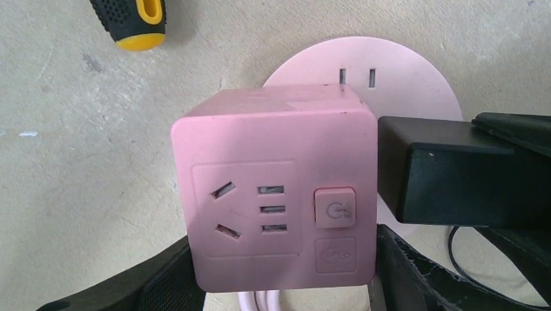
(1) Which one is closer to the lens, the spot at (339, 195) or the screwdriver near (126, 0), in this image?
Solution: the spot at (339, 195)
(2) the depth at the pink socket cube near (276, 182)? (Unit: centimeters)
Solution: 10.7 centimeters
(3) How far back from the lens is the spot at (282, 293)? (Unit: centimeters)
Solution: 22.4 centimeters
